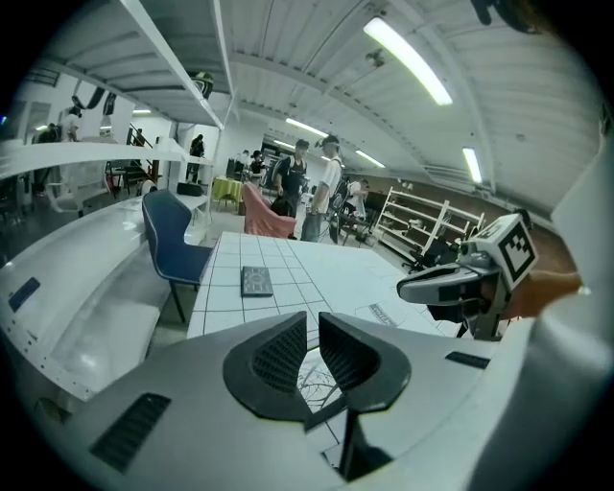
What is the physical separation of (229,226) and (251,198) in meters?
1.328

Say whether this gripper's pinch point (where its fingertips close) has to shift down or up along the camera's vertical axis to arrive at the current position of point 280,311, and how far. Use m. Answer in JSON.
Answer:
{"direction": "down", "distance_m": 0.082}

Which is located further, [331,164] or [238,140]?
[238,140]

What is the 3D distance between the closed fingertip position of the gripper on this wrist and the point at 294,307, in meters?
0.204

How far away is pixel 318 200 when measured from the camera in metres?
1.661

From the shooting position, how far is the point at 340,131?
3.551 m

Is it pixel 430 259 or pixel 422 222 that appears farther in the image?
pixel 422 222

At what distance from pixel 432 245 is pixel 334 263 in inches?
153.99

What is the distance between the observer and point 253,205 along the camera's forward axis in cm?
151.6

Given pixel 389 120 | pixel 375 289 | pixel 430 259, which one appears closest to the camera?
pixel 375 289

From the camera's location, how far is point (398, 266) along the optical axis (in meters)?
3.289

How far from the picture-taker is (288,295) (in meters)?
0.319

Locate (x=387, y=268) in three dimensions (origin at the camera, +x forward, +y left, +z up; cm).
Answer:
(65.6, -37.8, -12.3)

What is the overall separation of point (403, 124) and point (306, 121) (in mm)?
2700

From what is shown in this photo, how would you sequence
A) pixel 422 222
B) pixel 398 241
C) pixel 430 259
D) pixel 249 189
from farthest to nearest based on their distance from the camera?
pixel 398 241 > pixel 422 222 > pixel 430 259 > pixel 249 189

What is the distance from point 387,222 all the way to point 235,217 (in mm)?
4733

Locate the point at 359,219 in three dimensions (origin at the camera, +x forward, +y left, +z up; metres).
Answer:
(3.606, -1.277, 0.640)

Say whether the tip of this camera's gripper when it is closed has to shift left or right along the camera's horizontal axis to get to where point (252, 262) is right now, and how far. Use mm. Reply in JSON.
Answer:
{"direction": "left", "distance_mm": 169}

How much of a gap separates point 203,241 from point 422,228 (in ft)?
17.150

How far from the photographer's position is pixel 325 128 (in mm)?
3600

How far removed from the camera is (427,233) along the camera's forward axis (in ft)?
11.212

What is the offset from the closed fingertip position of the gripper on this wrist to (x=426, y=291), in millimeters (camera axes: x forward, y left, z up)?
(38, -137, -6)

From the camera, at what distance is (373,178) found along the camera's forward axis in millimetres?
5233

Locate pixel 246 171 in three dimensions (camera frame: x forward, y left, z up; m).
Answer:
(4.164, 2.044, 2.341)

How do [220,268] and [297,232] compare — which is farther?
[297,232]

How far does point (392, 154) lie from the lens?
364.4cm

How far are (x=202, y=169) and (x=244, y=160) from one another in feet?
4.869
